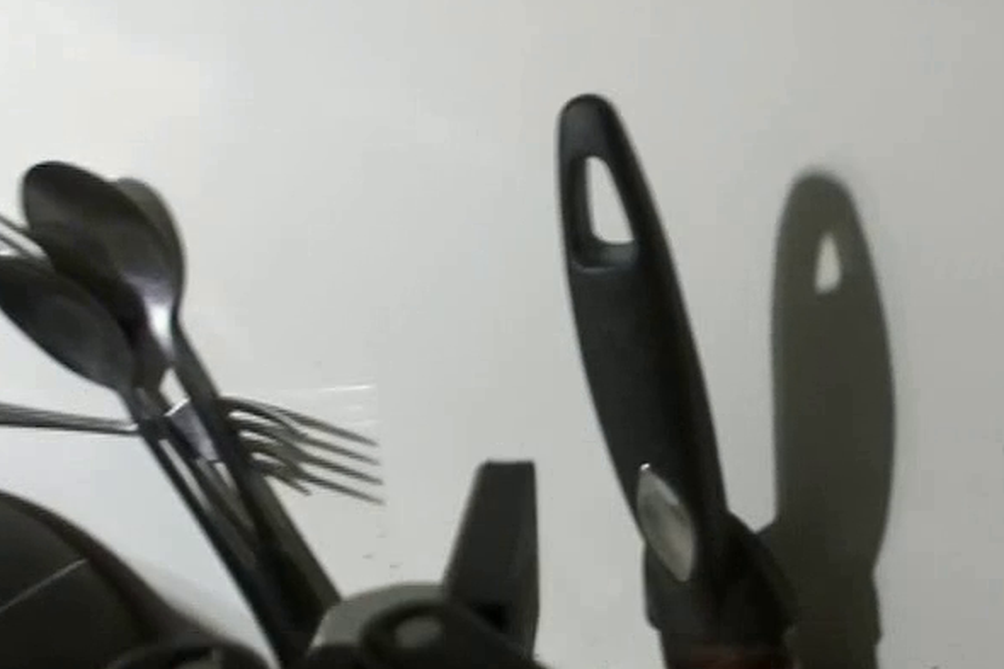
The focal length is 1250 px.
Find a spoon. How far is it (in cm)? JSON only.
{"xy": [41, 298], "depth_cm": 39.7}
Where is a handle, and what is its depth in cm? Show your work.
Pixel: (713, 591)
Endpoints: (598, 414), (701, 379)
Apparent span = √((701 - 598)² + (414 - 379)²) = 109 px
Real span ≈ 2.6 cm
Depth = focal length × real span / apparent span = 1250 × 2.6 / 109 = 29.8 cm
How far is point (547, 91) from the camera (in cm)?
33.9
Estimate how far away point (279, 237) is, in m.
0.38
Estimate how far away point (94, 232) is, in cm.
38.7
